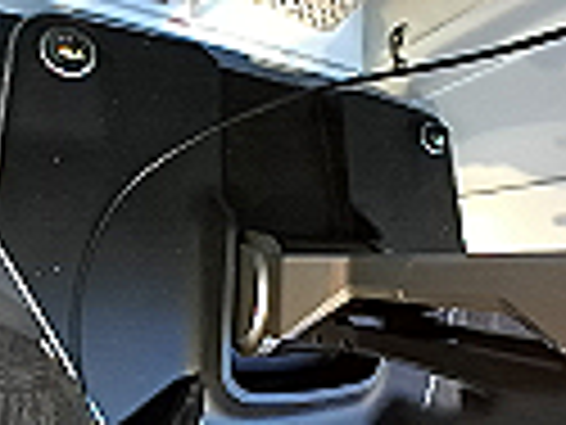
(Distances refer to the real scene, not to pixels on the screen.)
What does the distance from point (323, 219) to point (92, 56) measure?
0.345m

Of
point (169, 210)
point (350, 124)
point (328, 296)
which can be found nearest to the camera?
point (328, 296)

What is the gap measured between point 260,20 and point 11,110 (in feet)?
1.695

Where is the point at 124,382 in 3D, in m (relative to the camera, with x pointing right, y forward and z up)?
(-0.151, 0.373, -0.162)

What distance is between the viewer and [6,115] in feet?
1.218

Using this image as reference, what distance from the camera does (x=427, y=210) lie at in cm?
64.1

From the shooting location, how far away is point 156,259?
41.1 cm

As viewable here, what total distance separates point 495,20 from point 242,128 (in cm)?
43.1

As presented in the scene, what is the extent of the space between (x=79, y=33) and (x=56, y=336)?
1.010 ft

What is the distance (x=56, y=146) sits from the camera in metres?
0.387

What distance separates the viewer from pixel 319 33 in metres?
0.826

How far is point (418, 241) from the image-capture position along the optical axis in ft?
2.016

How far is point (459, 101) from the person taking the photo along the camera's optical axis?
71.3 centimetres

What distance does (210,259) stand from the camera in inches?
16.72

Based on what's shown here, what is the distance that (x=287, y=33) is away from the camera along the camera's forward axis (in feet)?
2.603

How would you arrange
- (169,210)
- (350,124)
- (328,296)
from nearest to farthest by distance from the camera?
(328,296), (169,210), (350,124)

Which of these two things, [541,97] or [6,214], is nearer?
[6,214]

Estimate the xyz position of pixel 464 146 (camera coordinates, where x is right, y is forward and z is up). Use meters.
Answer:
(0.314, 0.729, 0.114)

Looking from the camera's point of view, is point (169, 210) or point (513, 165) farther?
point (513, 165)

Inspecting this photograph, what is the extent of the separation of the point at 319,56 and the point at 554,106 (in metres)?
0.421

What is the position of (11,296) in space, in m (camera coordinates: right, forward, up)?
(-0.252, 0.358, -0.078)

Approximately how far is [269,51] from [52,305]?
0.603 meters

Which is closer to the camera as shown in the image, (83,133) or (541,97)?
(83,133)
